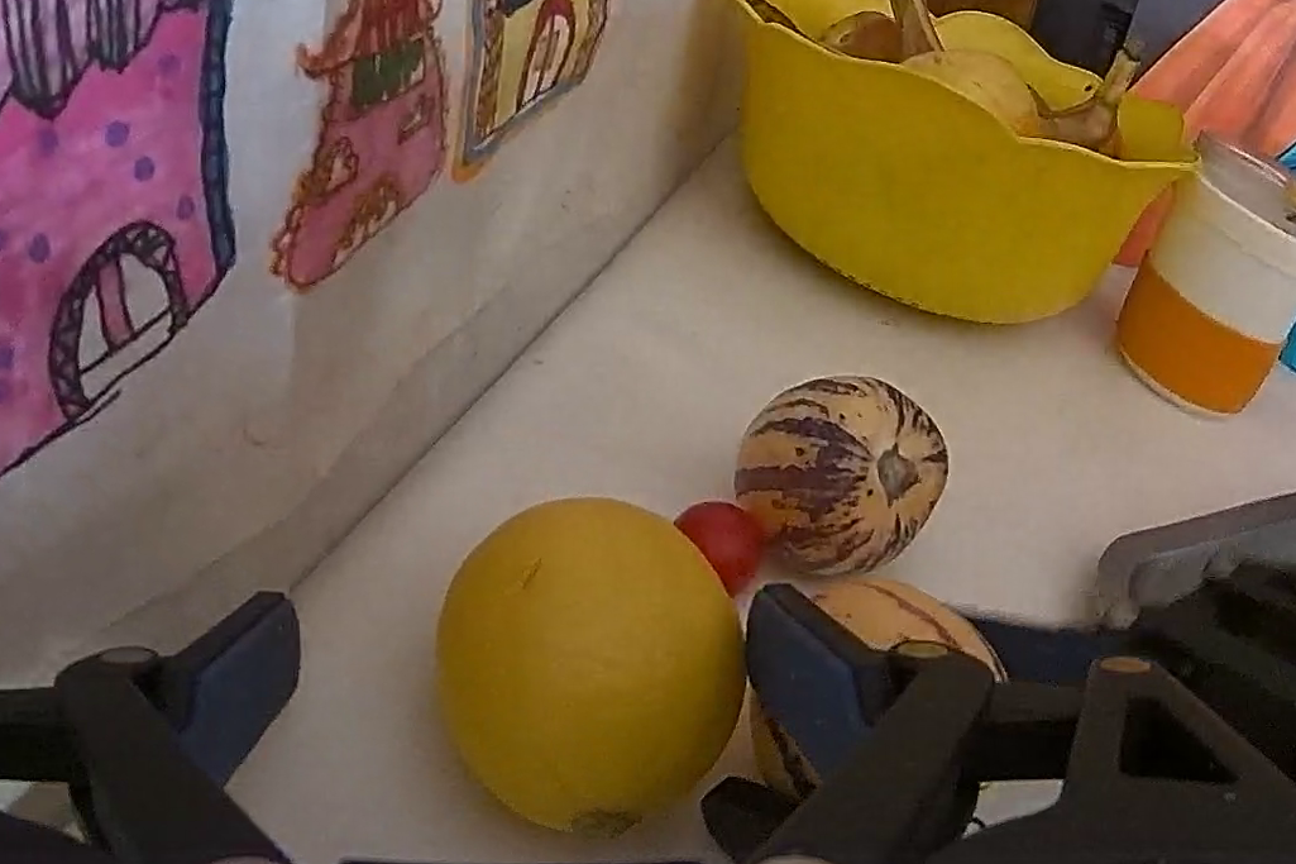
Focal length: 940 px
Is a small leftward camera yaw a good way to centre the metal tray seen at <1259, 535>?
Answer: no
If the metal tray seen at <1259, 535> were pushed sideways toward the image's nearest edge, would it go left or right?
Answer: right
